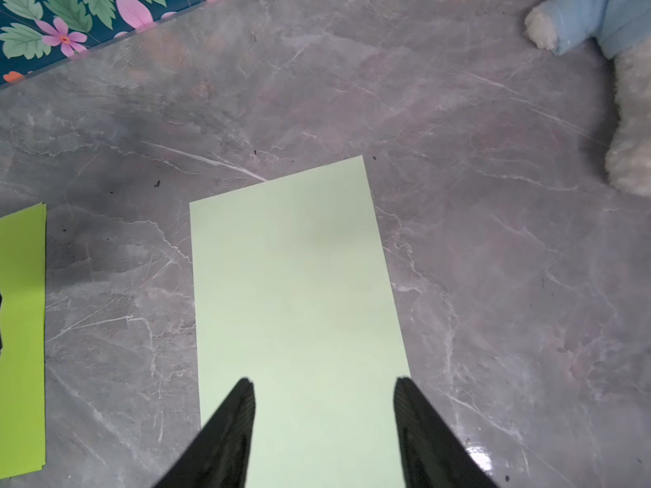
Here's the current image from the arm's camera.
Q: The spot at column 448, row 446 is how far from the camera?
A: Approximately 62 mm.
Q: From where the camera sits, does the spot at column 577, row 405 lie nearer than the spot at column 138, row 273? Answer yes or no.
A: Yes.
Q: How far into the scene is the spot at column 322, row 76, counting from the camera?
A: Approximately 324 mm.
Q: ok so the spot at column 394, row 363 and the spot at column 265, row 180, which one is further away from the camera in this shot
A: The spot at column 265, row 180.
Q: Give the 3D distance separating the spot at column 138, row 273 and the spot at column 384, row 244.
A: Approximately 284 mm.
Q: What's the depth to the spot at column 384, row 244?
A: Approximately 275 mm.
